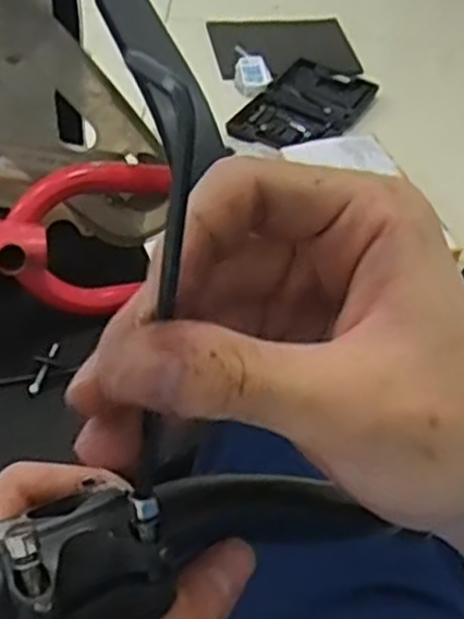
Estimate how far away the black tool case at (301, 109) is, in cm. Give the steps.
Endpoints: (226, 131), (377, 85)
True size ≈ 34.0 cm
Size in the image = √((377 - 226)² + (131 - 85)²) = 158 px
Focal length ≈ 800 px
Distance = focal length · true size / size in the image = 800 · 34.0 / 158 = 172.2 cm
